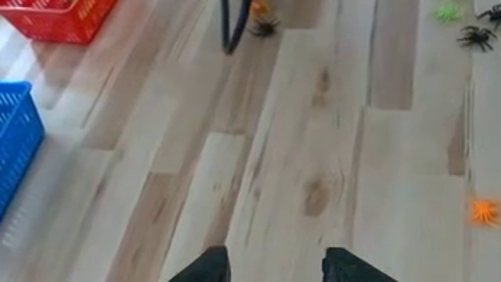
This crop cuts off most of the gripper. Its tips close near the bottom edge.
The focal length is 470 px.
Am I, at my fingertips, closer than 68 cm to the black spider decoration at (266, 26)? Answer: Yes
